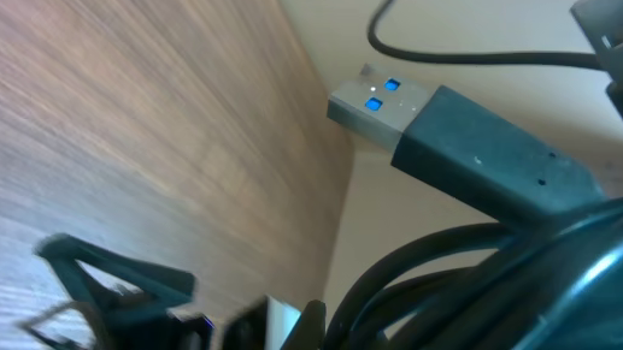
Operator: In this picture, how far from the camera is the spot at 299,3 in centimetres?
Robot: 66cm
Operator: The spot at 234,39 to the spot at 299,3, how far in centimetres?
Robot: 16cm
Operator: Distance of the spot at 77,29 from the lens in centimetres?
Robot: 36cm
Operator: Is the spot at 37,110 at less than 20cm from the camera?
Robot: nope
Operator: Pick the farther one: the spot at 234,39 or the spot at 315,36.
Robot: the spot at 315,36
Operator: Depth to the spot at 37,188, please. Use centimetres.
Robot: 34cm
